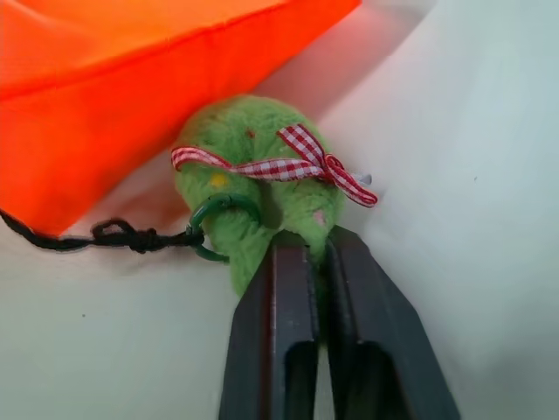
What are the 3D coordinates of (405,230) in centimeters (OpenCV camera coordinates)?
(3.9, 0.6, 10.4)

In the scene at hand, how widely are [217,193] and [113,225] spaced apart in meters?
0.037

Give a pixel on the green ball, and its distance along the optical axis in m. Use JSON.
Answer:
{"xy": [254, 188], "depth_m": 0.099}

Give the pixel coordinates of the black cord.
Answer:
[97, 236]

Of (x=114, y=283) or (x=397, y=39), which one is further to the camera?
(x=397, y=39)

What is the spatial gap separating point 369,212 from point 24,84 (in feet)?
0.314

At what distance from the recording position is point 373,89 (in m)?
0.140

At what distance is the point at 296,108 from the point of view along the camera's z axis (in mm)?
138

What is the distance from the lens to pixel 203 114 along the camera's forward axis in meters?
0.110

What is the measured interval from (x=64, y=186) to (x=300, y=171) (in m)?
0.064

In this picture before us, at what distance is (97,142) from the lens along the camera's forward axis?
92 mm

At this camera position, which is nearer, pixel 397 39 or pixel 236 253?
pixel 236 253

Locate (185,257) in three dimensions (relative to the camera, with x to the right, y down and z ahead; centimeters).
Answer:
(-2.8, 1.4, 10.7)

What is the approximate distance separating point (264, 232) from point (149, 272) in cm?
3.9

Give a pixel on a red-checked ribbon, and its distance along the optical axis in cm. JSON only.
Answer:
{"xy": [300, 164], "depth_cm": 9.0}

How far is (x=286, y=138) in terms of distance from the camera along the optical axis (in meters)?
0.097

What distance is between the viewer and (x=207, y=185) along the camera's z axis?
98 mm

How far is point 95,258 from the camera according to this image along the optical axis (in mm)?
108

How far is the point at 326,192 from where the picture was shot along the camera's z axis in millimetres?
92
